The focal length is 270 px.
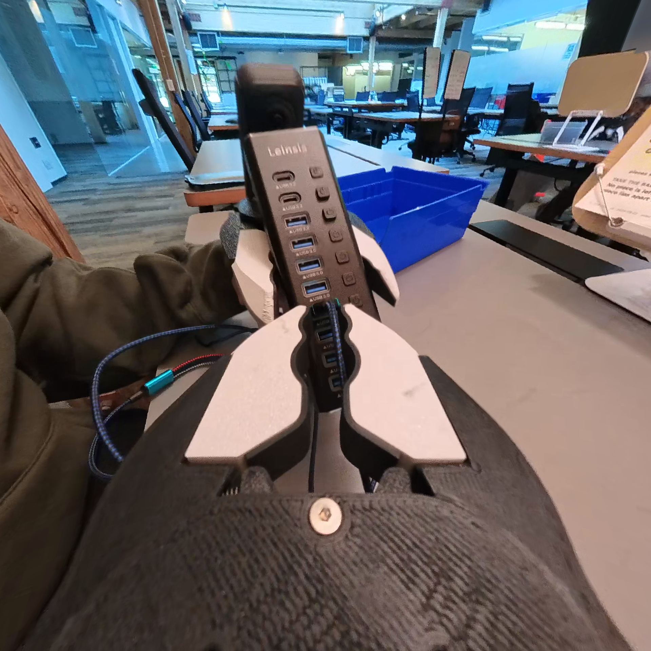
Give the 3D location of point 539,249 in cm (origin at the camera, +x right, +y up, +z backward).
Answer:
(39.4, 14.0, -50.2)

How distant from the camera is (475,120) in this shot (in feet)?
15.10

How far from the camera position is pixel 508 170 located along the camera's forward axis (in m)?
2.08

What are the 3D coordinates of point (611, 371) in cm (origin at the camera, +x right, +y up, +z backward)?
(29.3, -4.7, -28.0)

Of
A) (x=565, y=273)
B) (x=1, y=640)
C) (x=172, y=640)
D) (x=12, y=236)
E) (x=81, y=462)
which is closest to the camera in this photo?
(x=172, y=640)

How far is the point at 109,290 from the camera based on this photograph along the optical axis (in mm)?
289

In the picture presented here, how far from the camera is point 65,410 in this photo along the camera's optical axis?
256mm

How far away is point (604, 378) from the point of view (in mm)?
273

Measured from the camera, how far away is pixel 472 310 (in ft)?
1.19

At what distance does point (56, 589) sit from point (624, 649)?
11.72 inches

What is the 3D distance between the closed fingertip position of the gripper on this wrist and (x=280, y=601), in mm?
115

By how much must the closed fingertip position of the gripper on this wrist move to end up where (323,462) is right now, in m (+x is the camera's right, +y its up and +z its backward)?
(-0.002, -0.115, -0.068)

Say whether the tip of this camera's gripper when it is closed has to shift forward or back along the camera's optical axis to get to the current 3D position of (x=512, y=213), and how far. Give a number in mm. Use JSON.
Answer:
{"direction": "forward", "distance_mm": 518}

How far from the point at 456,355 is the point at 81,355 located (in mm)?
397

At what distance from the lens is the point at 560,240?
0.54 metres

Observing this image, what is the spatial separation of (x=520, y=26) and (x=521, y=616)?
8201 mm

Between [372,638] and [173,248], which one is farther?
[173,248]

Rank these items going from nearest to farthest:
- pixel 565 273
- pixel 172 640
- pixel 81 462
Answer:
pixel 172 640 → pixel 81 462 → pixel 565 273

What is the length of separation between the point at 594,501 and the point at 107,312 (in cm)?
45.1

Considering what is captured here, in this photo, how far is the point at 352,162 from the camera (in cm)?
95.6

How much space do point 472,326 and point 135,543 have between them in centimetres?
36.2

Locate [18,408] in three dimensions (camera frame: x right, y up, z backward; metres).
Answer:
(-0.231, -0.062, -0.205)

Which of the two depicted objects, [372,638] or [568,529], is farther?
[568,529]

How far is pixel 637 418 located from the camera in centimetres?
23.8

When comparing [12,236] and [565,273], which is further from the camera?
[565,273]

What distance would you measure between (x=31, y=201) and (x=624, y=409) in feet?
3.49

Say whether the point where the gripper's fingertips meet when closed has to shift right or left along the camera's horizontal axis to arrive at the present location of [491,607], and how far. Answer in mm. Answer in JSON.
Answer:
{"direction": "right", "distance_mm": 24}
